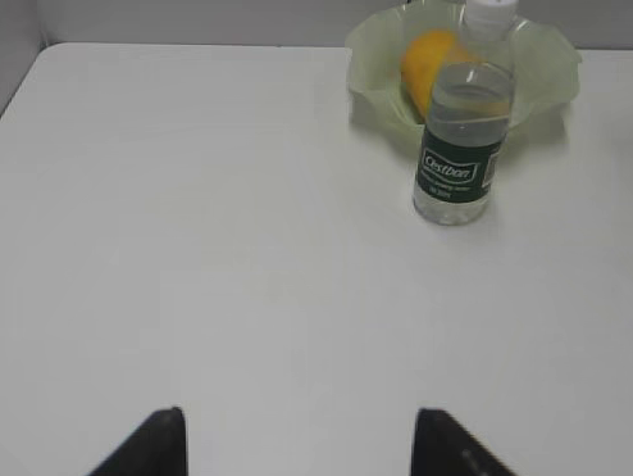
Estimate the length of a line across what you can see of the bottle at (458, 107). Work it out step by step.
Actual span ≈ 5.4 cm
Opposite edges: (431, 101), (508, 119)
Span in the image = √((508 - 431)² + (119 - 101)²) = 79 px
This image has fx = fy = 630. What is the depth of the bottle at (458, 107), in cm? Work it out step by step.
Distance = focal length · actual span / span in the image = 630 · 5.4 / 79 = 43.1 cm
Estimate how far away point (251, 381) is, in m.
0.41
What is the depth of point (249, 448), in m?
0.38
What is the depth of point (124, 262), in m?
0.48
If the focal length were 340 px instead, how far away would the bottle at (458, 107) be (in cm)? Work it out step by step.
Distance = focal length · actual span / span in the image = 340 · 5.4 / 79 = 23.2 cm
